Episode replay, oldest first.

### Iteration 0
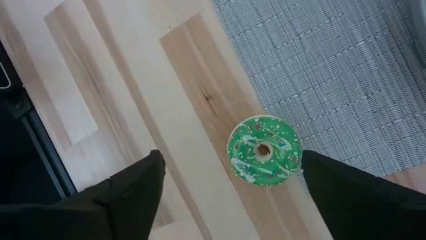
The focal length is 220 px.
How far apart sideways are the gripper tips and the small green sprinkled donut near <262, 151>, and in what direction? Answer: 0.022 m right

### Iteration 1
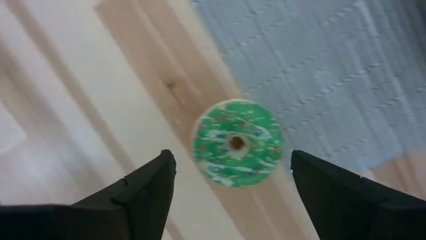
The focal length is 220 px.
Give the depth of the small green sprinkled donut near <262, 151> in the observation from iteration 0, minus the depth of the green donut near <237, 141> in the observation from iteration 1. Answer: 0.029 m
